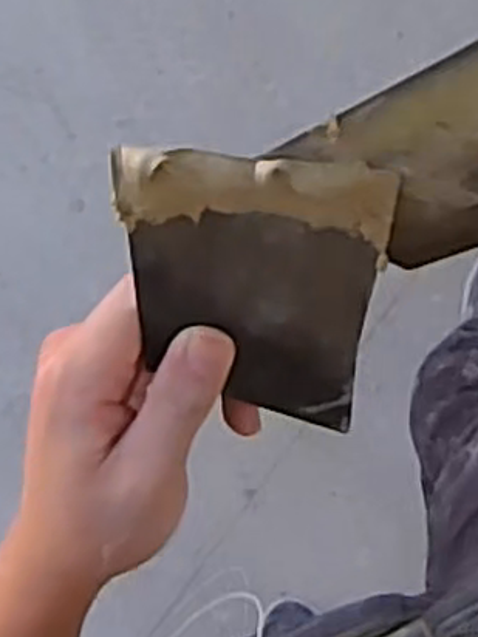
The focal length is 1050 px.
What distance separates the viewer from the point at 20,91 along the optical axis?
1483 mm

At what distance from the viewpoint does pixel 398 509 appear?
4.614 feet

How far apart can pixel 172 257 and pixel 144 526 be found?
10.4 cm

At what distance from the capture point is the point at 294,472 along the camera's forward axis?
1.432m

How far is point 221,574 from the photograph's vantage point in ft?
4.637

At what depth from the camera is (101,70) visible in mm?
1469

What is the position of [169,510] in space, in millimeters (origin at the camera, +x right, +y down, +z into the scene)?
(-25, 69, 372)

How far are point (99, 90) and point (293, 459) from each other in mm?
567

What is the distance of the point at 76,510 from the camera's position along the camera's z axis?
0.361 m

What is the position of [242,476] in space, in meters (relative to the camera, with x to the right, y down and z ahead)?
(0.005, 0.218, 1.430)

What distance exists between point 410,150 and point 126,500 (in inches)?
6.25

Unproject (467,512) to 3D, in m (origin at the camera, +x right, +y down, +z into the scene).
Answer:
(0.185, 0.158, 0.848)

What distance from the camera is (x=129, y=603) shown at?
139.7 cm

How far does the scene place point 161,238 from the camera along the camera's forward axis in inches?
12.49

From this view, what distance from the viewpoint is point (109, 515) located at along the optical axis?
0.362m
